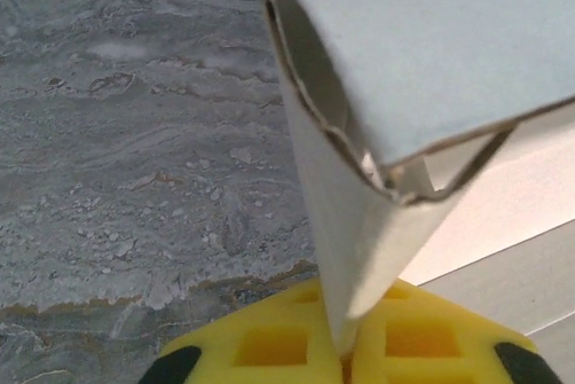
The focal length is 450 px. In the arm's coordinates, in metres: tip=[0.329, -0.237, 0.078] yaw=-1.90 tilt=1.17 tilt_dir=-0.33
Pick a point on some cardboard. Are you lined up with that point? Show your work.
Cardboard: at (451, 60)
Going straight down, the gripper lands at: (345, 299)
Offset right in the picture ≈ 0.011 m
Offset up in the picture ≈ 0.002 m
Picture right, in the arm's axes = (cos(yaw), sin(yaw)) = (cos(-1.90), sin(-1.90)) = (-0.323, -0.946)
Picture up, in the arm's axes = (-sin(yaw), cos(yaw)) = (0.946, -0.323)
Move = offset right * picture right + offset up * picture up = 0.011 * (-0.323, -0.946) + 0.002 * (0.946, -0.323) = (-0.002, -0.011) m
Target = tip + move = (0.329, -0.237) + (-0.002, -0.011) = (0.327, -0.248) m
Length of the move = sqrt((-0.002)^2 + (-0.011)^2) = 0.011 m
Lined up (within 0.02 m)? 0.011 < 0.02, so yes
